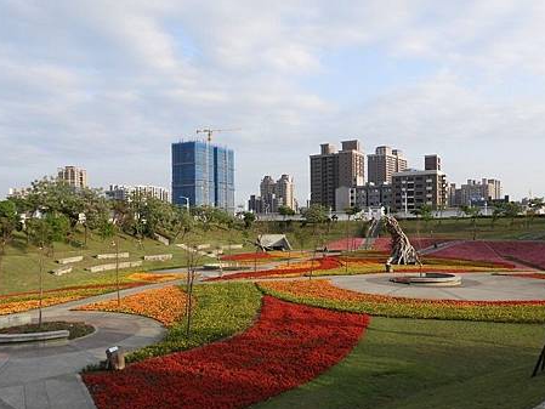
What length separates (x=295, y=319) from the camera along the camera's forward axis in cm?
2002

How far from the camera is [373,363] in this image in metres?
14.2

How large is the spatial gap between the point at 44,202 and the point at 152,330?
47.5 meters

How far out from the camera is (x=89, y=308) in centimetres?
2309

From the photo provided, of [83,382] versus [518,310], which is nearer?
[83,382]

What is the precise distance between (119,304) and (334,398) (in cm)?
1484

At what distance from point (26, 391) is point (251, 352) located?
633 cm

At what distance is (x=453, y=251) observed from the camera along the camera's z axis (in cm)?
6008

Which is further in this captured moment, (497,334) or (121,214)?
(121,214)

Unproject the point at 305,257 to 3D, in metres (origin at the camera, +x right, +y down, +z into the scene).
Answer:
(3.69, 6.06, 54.41)

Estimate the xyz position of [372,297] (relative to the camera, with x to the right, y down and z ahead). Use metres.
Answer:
(5.21, 4.91, 25.15)

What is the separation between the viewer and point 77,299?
25.9 metres

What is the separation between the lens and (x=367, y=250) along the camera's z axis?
62.4 meters

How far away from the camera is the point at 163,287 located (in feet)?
98.4

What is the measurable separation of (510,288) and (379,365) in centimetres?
1849

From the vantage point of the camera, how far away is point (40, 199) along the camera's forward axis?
59.7 metres

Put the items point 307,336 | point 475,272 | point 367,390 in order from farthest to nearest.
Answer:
point 475,272 → point 307,336 → point 367,390

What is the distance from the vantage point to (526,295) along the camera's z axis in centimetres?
2589

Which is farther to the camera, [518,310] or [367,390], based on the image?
[518,310]

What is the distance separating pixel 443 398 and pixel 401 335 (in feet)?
23.2

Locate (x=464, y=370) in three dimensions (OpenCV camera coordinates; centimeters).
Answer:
(550, 478, 1366)

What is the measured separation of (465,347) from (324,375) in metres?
5.63

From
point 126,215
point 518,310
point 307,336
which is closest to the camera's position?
point 307,336
